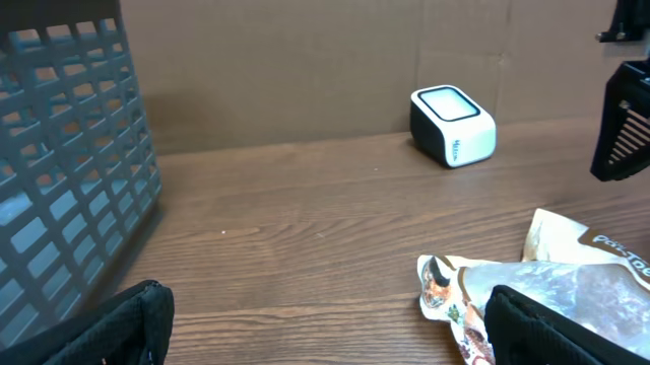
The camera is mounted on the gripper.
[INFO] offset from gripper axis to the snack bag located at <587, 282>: right: 8 in, down: 4 in
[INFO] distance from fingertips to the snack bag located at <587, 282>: 10 in
